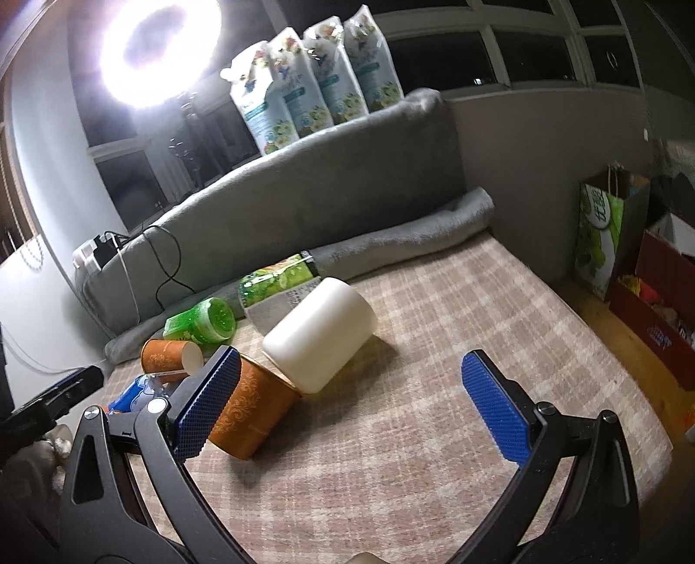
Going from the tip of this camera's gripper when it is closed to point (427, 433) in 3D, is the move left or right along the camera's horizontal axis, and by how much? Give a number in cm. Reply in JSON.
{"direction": "right", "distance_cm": 5.6}

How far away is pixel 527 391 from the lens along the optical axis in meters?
0.155

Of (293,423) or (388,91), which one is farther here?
(388,91)

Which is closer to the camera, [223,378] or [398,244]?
[223,378]

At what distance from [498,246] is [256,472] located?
0.362 metres

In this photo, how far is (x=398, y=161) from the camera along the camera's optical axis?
13.33 inches

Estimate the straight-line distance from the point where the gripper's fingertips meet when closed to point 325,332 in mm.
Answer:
93

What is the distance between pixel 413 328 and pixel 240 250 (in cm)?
27.7

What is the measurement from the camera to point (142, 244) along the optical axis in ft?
1.181

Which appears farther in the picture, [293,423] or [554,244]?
[554,244]

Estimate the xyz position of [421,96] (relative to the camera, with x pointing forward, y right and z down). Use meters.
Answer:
(0.305, 0.100, -0.251)

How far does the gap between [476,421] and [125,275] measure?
58.2cm

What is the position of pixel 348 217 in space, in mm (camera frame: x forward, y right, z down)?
(375, -1, -82)

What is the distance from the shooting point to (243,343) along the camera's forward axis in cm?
34.1

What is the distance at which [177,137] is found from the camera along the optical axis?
35.3cm

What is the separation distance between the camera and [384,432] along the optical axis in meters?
0.180

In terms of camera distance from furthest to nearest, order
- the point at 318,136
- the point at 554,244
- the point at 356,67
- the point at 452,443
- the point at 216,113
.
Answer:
the point at 216,113, the point at 554,244, the point at 356,67, the point at 318,136, the point at 452,443

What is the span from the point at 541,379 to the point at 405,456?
0.391ft

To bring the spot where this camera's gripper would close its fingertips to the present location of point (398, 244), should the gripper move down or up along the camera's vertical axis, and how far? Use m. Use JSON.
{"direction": "up", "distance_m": 0.075}

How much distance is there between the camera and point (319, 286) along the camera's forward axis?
25.1cm

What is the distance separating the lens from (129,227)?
0.664 metres

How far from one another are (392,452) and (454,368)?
3.45 inches

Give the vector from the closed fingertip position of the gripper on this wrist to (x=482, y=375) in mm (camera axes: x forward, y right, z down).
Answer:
(-41, 50, 2)

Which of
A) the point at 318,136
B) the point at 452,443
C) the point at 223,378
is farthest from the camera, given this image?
the point at 318,136

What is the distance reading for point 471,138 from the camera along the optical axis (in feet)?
1.068

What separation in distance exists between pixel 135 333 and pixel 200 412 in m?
0.517

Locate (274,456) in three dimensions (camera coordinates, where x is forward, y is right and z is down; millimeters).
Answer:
(188, -66, 159)
